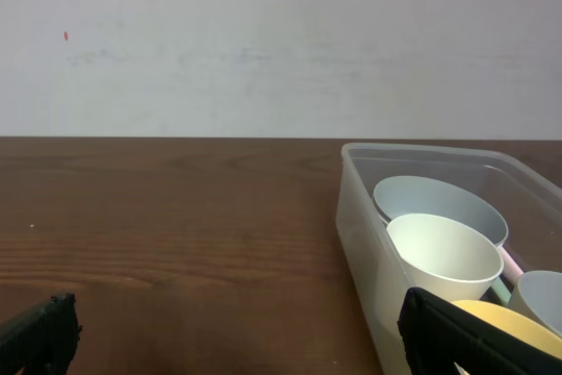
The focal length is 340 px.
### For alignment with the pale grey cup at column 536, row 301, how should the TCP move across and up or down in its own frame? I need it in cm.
Move 19.2 cm to the right and 8.4 cm down.

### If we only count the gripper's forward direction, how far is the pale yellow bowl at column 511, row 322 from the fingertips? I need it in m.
0.069 m or so.

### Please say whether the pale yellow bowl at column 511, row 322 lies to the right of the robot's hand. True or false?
true

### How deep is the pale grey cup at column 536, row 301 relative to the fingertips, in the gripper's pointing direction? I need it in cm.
About 8.7 cm, forward only.

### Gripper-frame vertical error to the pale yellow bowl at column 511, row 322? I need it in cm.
It's 8.2 cm down.

